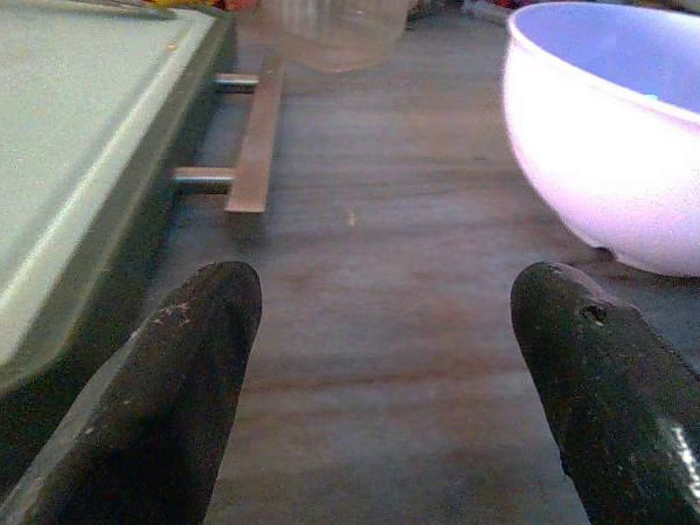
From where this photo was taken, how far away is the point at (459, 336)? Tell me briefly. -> The point at (459, 336) has a depth from the camera of 0.131 metres.
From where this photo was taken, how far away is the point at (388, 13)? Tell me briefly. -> The point at (388, 13) has a depth from the camera of 0.284 metres.
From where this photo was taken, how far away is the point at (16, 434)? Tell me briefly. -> The point at (16, 434) has a depth from the camera of 0.087 metres.
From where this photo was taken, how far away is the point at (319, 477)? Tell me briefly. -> The point at (319, 477) has a depth from the camera of 0.098 metres.
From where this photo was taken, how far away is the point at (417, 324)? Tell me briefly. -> The point at (417, 324) has a depth from the camera of 0.133 metres.
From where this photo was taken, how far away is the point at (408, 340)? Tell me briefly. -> The point at (408, 340) has a depth from the camera of 0.128 metres.
